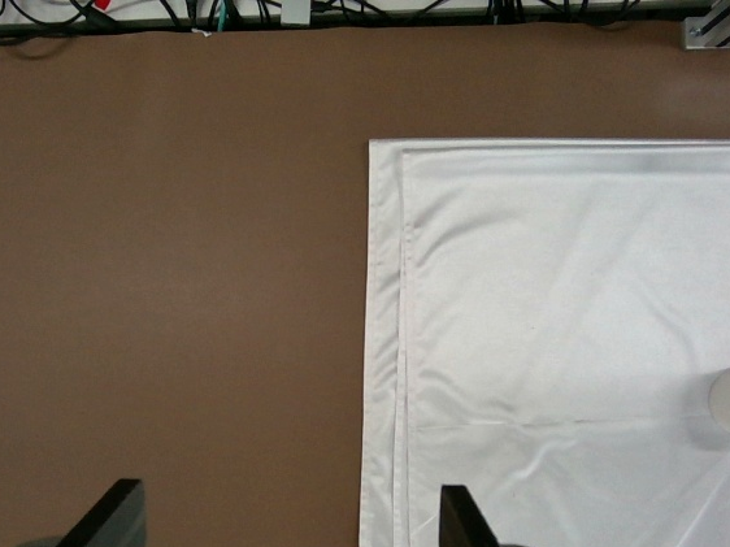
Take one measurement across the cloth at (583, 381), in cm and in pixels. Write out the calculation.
Physical size ≈ 43.6 cm
Edge pixels: (365, 381), (711, 381)
Size in pixels = 711 - 365 = 346 px
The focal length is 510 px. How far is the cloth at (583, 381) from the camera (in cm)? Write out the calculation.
Distance = focal length * physical size / size in pixels = 510 * 43.6 / 346 = 64.3 cm
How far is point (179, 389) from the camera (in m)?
0.66
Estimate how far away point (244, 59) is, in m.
0.67
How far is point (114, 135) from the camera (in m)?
0.68
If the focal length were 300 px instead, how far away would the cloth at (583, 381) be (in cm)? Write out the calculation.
Distance = focal length * physical size / size in pixels = 300 * 43.6 / 346 = 37.8 cm
